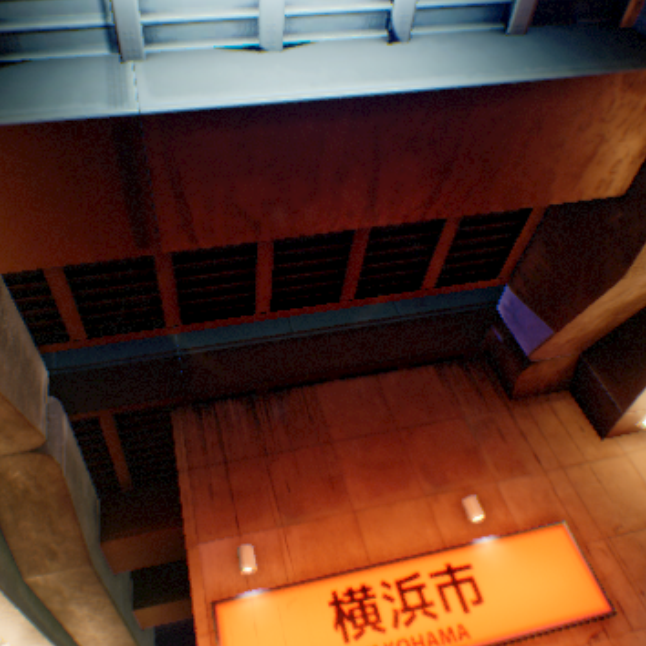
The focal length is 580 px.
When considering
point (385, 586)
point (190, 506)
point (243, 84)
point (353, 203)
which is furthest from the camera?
point (190, 506)

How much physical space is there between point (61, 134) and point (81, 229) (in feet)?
4.42

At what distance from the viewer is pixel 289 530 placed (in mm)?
11180

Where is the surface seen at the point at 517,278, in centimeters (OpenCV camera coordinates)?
(400, -96, 1252)

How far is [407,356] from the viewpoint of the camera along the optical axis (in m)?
14.3

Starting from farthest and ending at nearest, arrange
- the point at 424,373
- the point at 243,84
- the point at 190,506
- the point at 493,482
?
1. the point at 424,373
2. the point at 493,482
3. the point at 190,506
4. the point at 243,84

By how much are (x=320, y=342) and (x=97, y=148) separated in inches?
340

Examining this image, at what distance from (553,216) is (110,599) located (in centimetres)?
1362

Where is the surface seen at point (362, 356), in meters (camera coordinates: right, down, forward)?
(0.89, 0.78, 14.14)

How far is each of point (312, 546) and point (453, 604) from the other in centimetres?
259

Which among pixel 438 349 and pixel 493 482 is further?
pixel 438 349

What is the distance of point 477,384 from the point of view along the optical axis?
1384cm

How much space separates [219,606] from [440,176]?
786 cm

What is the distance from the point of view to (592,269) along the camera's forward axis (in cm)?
1034

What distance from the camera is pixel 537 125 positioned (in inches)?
314

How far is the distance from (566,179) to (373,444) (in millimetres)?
6462

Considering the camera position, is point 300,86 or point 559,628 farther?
point 559,628

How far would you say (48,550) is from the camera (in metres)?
12.2

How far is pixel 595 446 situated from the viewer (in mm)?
13065

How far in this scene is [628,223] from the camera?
9.40 meters

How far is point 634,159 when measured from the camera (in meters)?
9.00

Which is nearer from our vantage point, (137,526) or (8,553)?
(8,553)

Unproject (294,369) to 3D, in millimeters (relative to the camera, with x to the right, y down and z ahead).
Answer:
(-710, 1061, 13708)
